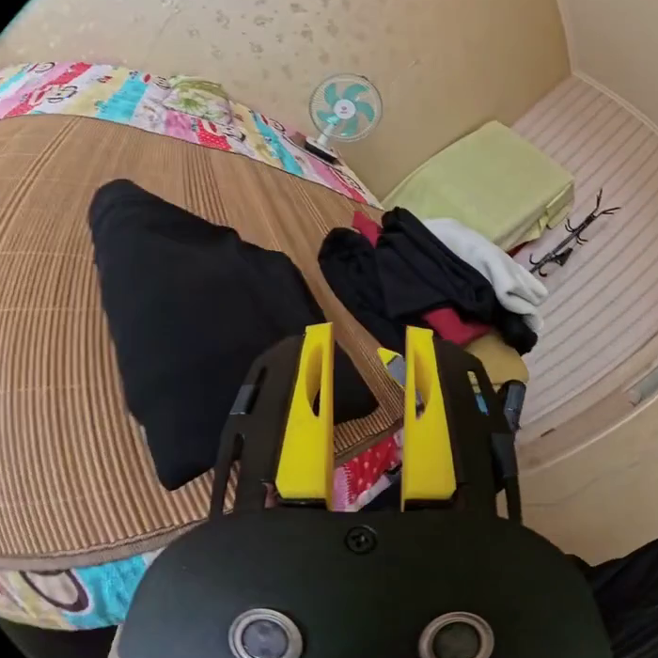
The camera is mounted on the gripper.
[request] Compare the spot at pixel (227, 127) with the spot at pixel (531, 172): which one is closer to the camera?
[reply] spot at pixel (227, 127)
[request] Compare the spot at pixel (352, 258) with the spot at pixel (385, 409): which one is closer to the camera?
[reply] spot at pixel (385, 409)
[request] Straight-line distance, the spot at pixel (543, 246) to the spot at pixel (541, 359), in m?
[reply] 0.98
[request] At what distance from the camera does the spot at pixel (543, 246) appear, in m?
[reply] 1.63
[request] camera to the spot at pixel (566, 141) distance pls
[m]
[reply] 1.37
